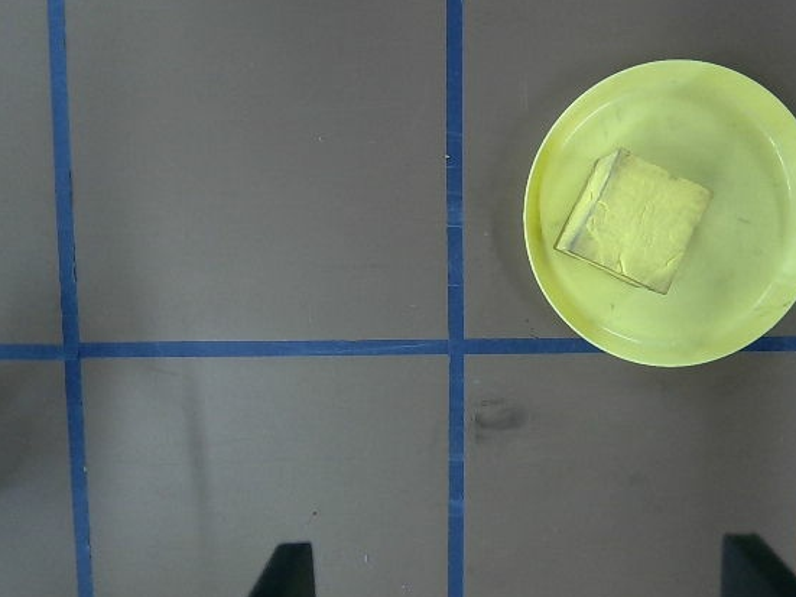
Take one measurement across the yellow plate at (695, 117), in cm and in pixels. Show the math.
True size: about 18.4 cm
Edge pixels: (674, 61), (674, 364)
Size in pixels = 364 - 61 = 303 px
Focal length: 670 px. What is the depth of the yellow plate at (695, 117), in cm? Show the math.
Distance from the camera = focal length * true size / size in pixels = 670 * 18.4 / 303 = 40.7 cm
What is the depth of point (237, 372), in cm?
42.7
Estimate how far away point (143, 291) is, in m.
0.420
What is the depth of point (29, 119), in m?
0.408
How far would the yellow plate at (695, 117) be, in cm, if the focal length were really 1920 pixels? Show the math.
Distance from the camera = focal length * true size / size in pixels = 1920 * 18.4 / 303 = 116.6 cm
